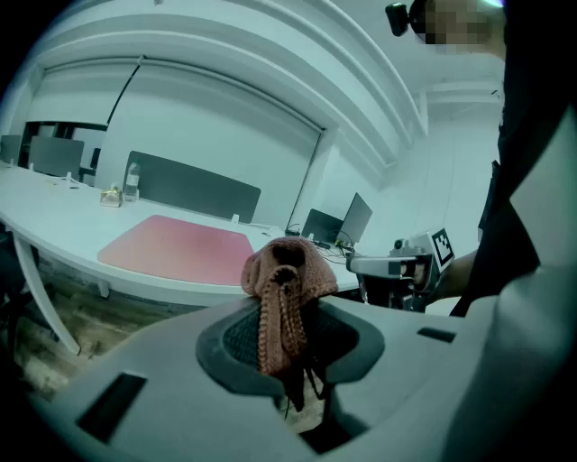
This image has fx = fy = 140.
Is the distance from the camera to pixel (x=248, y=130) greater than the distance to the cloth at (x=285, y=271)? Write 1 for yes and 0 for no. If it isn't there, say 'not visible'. 1
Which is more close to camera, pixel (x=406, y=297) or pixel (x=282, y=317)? Pixel (x=282, y=317).
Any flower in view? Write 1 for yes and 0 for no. 0
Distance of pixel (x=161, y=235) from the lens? 34.8 centimetres.
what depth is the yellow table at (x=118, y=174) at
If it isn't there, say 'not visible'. not visible
